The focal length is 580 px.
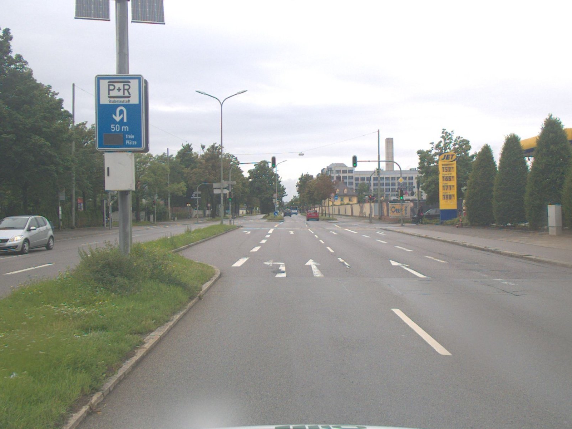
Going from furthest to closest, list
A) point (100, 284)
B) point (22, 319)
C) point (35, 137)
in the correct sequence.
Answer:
point (35, 137) → point (100, 284) → point (22, 319)

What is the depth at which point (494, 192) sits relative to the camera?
3893 centimetres

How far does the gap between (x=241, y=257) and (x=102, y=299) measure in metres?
10.7

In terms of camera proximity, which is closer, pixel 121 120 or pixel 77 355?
pixel 77 355

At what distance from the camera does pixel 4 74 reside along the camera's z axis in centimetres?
3879

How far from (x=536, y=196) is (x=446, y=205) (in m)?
19.2

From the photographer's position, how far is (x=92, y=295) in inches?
335

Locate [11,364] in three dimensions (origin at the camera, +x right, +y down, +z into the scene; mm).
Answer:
(-2267, 1183, 4799)

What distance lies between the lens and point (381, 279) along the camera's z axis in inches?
514

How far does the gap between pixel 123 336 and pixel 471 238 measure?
24914 mm

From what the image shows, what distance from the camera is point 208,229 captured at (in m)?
37.4

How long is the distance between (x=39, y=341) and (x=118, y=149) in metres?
7.34

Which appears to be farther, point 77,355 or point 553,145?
point 553,145

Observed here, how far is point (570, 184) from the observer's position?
2574cm

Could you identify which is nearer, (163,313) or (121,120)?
(163,313)

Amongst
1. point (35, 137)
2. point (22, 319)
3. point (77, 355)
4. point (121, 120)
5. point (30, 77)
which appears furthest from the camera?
point (30, 77)

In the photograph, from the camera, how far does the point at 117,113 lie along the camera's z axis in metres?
11.9

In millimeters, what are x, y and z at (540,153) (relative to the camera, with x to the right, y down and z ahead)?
(13587, -3079, 30736)

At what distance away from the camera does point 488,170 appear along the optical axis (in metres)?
40.0

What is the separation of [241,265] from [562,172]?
2076 centimetres

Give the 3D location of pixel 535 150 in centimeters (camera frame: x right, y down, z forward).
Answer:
(1348, -330, 3103)

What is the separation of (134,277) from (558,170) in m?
26.4

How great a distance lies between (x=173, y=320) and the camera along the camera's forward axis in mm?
7759
